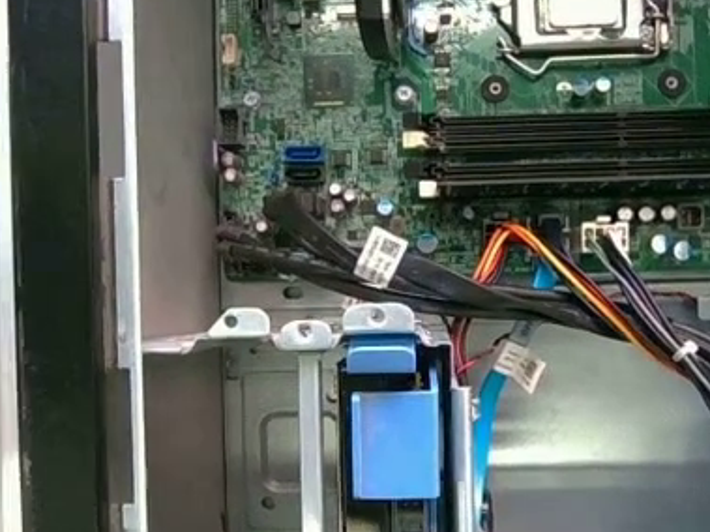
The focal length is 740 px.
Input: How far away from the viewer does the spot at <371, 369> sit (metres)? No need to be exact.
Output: Looks like 0.18 metres.
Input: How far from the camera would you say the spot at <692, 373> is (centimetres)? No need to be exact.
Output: It's about 25 centimetres away.
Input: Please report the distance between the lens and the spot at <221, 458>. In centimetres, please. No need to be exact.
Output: 33 centimetres from the camera.
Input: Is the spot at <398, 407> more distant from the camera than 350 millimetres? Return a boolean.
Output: False
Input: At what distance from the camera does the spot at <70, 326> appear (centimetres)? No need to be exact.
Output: I'd say 17 centimetres.
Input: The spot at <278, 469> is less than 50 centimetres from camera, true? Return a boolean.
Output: True
